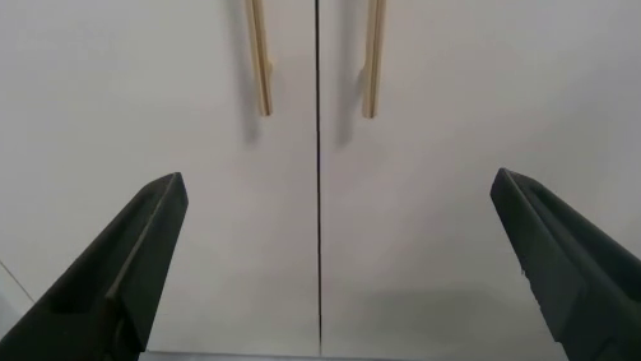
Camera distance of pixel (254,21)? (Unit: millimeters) 284 millimeters.
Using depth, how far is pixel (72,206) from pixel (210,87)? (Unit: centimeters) 22.5 centimeters.
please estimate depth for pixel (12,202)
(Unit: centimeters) 43.9 centimeters.
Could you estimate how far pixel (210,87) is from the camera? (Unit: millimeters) 349 millimeters.
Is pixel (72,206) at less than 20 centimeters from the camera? Nope.
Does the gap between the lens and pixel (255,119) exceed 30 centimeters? Yep.
